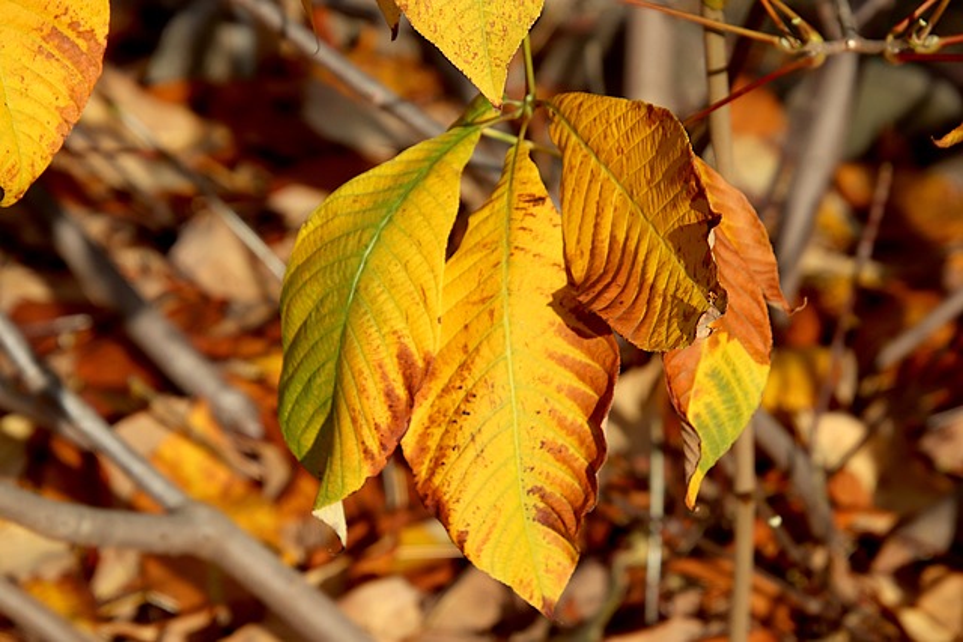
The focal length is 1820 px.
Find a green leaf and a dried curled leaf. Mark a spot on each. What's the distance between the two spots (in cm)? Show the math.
Green leaf: pixel (366, 311), depth ≈ 49.8 cm
Dried curled leaf: pixel (730, 339), depth ≈ 51.9 cm
Offset across the image ≈ 10.3 cm
Depth offset = 51.9 − 49.8 = 2.1 cm
Total distance = √(offset across the image² + depth offset²) = √(10.3² + 2.1²) = 10.5 cm
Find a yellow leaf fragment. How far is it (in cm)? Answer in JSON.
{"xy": [515, 397], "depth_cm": 50.7}
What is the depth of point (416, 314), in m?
0.496
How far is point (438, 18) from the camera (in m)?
0.462
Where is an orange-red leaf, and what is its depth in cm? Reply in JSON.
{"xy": [635, 220], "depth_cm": 47.7}
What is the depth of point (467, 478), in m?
0.509
